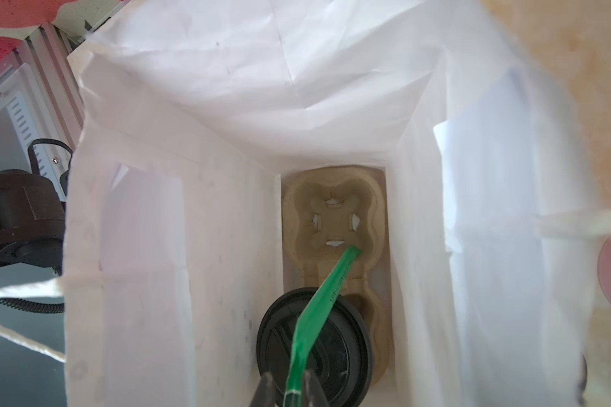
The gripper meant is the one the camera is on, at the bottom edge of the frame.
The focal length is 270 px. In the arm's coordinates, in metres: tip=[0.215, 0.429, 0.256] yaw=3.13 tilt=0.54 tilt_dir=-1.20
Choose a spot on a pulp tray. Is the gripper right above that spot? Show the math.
Pulp tray: pixel (335, 202)
Where the gripper would land: (296, 355)
Gap right in the image: about 0.012 m
Gap up in the image: about 0.087 m
Image right, in the arm's axes = (cos(yaw), sin(yaw)) = (cos(3.13), sin(3.13)) = (-1.000, 0.012)
Image up, in the arm's axes = (-sin(yaw), cos(yaw)) = (-0.012, -1.000)
Move = gap right * image right + gap up * image up = 0.012 * (-1.000, 0.012) + 0.087 * (-0.012, -1.000) = (-0.013, -0.087) m
New position = tip + move = (0.215, 0.429) + (-0.013, -0.087) = (0.202, 0.342) m
Distance to move = sqrt((-0.013)^2 + (-0.087)^2) = 0.088 m
Lined up (within 0.02 m)? 0.088 >= 0.02, so no
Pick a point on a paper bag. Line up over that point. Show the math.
Paper bag: pixel (230, 106)
Where the gripper would land: (296, 355)
Gap right in the image: about -0.029 m
Gap up in the image: about 0.105 m
Image right, in the arm's axes = (cos(yaw), sin(yaw)) = (cos(3.13), sin(3.13)) = (-1.000, 0.012)
Image up, in the arm's axes = (-sin(yaw), cos(yaw)) = (-0.012, -1.000)
Move = gap right * image right + gap up * image up = -0.029 * (-1.000, 0.012) + 0.105 * (-0.012, -1.000) = (0.028, -0.105) m
New position = tip + move = (0.215, 0.429) + (0.028, -0.105) = (0.243, 0.324) m
Distance to move = sqrt(0.028^2 + (-0.105)^2) = 0.109 m
Lined up before moving (within 0.02 m)? 0.109 >= 0.02, so no
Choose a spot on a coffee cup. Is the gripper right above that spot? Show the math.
Coffee cup: pixel (346, 350)
Where the gripper would land: (296, 355)
Gap right in the image: about 0.021 m
Gap up in the image: about -0.023 m
Image right, in the arm's axes = (cos(yaw), sin(yaw)) = (cos(3.13), sin(3.13)) = (-1.000, 0.012)
Image up, in the arm's axes = (-sin(yaw), cos(yaw)) = (-0.012, -1.000)
Move = gap right * image right + gap up * image up = 0.021 * (-1.000, 0.012) + (-0.023) * (-0.012, -1.000) = (-0.021, 0.023) m
New position = tip + move = (0.215, 0.429) + (-0.021, 0.023) = (0.194, 0.452) m
Distance to move = sqrt((-0.021)^2 + 0.023^2) = 0.031 m
Lined up (within 0.02 m)? 0.031 >= 0.02, so no
